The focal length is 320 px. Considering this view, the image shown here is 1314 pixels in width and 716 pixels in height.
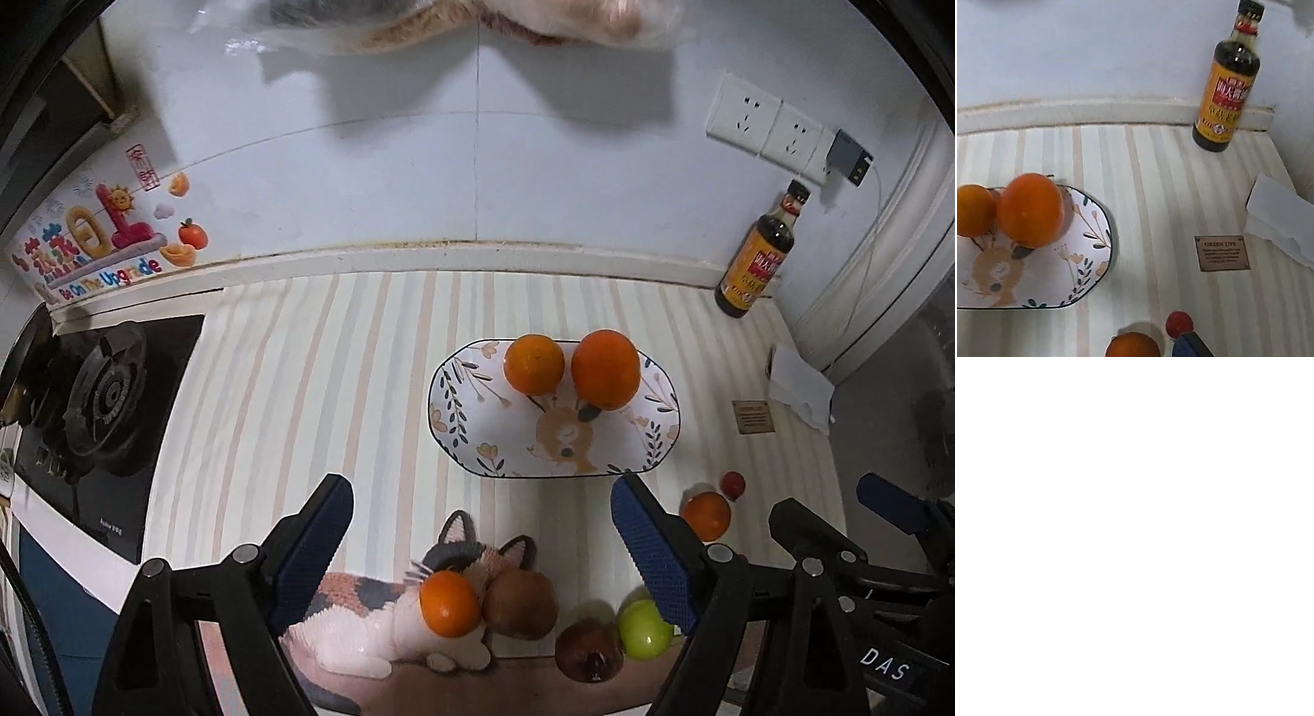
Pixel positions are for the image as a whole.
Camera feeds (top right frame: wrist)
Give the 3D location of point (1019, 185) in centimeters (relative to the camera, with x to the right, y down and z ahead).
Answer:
(-12.3, 0.6, 32.6)

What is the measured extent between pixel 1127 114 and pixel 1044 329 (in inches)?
13.47

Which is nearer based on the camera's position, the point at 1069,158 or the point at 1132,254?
the point at 1132,254

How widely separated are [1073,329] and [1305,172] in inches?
18.01

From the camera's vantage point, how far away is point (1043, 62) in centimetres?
41.9

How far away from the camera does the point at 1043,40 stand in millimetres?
390

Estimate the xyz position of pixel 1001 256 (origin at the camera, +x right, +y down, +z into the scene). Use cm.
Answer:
(-15.7, 9.0, 34.5)

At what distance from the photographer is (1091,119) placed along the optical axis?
1.652 feet

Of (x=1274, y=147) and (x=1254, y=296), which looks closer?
(x=1254, y=296)

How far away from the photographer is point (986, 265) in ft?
1.099

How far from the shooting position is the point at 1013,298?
308 millimetres

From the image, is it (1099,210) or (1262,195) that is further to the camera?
(1262,195)

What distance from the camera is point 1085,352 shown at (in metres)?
0.300

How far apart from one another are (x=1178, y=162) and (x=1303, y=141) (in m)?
0.246

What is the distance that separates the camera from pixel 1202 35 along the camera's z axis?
418 mm

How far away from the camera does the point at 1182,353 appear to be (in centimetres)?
10.0

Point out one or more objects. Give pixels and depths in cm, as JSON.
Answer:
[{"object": "small brown card", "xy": [1220, 252], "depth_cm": 40.1}, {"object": "white tissue", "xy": [1287, 218], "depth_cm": 42.5}, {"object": "soy sauce bottle", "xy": [1228, 77], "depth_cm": 40.3}]

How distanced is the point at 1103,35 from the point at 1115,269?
302mm
